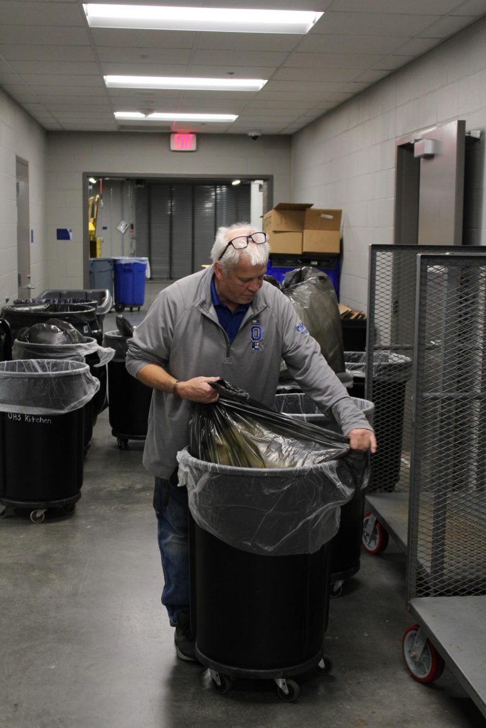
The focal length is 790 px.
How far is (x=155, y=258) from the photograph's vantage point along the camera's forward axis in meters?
21.5

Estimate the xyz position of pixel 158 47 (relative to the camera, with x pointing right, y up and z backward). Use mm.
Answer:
(-614, 2294, -5695)

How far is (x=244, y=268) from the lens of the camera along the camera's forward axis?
236 centimetres

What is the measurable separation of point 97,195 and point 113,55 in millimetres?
10653

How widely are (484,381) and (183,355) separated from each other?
3.51 feet

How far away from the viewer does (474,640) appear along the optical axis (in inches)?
91.8

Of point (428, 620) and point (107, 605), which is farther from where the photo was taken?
point (107, 605)

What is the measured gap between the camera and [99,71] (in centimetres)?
656

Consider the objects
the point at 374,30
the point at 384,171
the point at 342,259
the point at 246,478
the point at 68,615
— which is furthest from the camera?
the point at 342,259

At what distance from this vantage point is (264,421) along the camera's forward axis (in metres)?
2.35

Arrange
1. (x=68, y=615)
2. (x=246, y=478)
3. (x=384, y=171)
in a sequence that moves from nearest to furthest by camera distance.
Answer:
1. (x=246, y=478)
2. (x=68, y=615)
3. (x=384, y=171)

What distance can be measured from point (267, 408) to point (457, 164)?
2.74 m

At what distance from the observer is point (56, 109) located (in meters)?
8.59

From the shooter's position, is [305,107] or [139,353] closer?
[139,353]

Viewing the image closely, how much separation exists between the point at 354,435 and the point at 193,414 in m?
0.49

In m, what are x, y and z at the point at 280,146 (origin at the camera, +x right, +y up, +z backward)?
(0.51, 2.97, -10.73)

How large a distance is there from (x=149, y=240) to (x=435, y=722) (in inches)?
778

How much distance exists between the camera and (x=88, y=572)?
3.43m

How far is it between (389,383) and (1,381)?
6.34 feet

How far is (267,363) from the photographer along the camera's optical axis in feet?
8.33

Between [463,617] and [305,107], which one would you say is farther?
[305,107]

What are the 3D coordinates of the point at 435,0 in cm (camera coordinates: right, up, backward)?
(107, 202, -436)

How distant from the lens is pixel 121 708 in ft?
7.84
